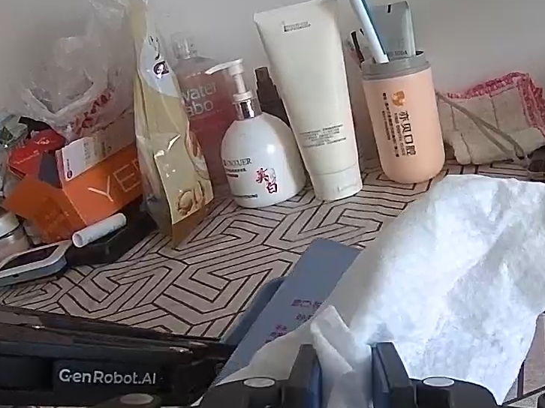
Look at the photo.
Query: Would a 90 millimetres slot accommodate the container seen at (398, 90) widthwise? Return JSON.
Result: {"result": true}
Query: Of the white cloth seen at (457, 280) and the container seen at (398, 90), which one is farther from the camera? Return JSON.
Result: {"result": "container"}
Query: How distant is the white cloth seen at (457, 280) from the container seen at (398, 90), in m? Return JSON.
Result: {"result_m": 0.343}
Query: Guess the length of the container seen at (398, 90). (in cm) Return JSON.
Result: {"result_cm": 11.2}
